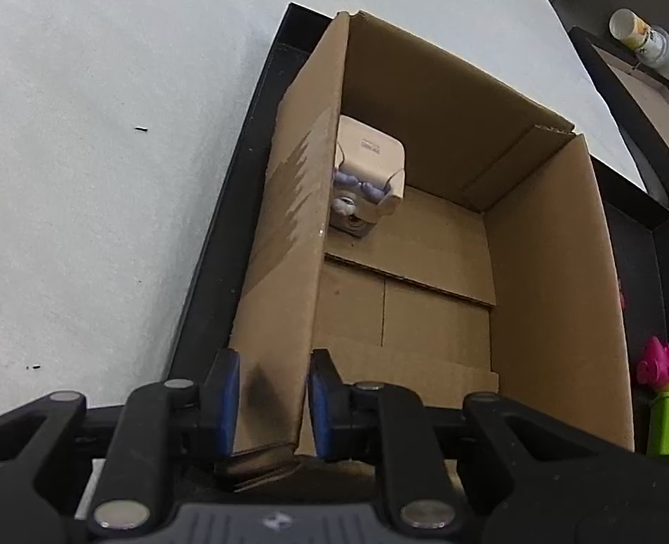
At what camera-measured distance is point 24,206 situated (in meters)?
0.206

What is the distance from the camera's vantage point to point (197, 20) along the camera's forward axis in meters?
0.315

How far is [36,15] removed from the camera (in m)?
0.259

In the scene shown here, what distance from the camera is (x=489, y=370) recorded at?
27.3cm

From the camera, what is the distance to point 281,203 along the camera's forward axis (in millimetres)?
198

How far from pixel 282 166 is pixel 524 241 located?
149 millimetres

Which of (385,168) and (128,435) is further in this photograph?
(385,168)

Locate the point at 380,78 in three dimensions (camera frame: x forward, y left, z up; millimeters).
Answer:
(234, -23, 90)

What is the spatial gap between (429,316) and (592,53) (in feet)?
1.843

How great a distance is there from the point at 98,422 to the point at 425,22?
18.23 inches

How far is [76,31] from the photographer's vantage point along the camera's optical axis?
0.872 ft

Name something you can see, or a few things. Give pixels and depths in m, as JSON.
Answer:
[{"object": "beige cube toy", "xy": [366, 175], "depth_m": 0.236}]

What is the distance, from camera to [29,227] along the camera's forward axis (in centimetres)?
20.3

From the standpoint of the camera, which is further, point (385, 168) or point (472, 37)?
point (472, 37)

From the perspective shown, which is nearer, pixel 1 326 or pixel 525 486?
pixel 525 486

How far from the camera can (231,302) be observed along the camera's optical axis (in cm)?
22.8

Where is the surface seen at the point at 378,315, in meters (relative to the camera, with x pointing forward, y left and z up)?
(0.259, -0.022, -0.022)

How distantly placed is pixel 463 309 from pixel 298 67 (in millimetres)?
188
